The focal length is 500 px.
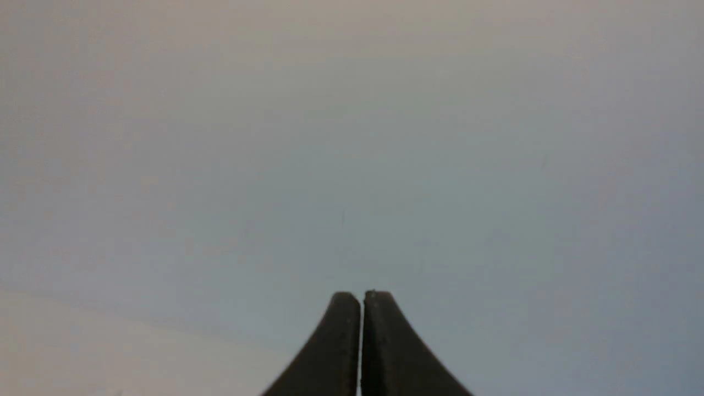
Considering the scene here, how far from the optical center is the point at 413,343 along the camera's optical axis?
91mm

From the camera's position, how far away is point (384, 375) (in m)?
0.081

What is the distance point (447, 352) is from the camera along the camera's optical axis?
21.66 inches

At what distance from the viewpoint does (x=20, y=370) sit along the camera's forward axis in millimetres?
501

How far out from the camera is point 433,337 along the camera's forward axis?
0.544 metres

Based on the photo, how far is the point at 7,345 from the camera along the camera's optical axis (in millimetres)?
521

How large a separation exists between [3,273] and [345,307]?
590 mm

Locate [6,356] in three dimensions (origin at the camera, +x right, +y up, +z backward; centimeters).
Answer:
(-35.7, -15.6, -50.9)

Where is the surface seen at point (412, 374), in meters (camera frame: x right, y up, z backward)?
(0.009, -0.027, -0.080)

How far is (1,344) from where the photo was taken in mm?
518

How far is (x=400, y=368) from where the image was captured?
0.082 m

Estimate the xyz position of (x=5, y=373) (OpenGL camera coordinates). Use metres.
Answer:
(-0.346, -0.168, -0.492)

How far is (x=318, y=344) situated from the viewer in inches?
3.54
